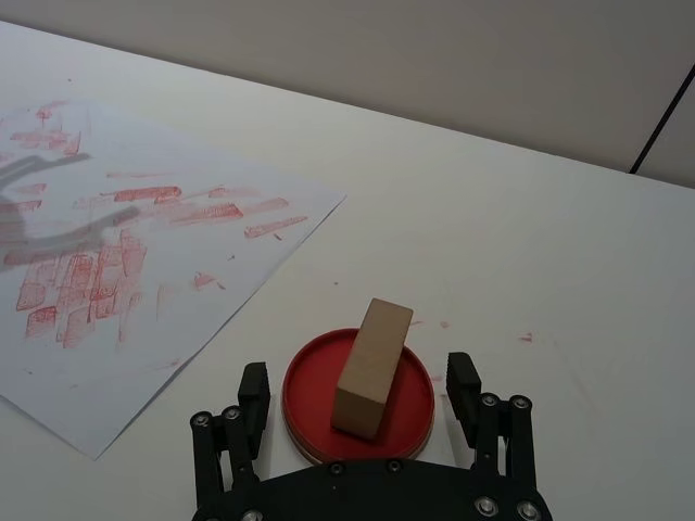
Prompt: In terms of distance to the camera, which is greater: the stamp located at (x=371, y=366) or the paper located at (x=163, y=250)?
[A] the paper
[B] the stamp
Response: A

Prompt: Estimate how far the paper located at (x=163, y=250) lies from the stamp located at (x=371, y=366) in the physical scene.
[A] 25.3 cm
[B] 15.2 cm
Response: B

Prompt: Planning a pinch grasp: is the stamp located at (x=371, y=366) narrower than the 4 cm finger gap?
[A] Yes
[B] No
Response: A

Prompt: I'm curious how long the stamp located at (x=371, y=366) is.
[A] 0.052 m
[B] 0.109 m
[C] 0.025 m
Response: A

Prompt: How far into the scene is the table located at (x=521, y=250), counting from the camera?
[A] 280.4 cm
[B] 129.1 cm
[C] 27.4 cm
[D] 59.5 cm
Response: C

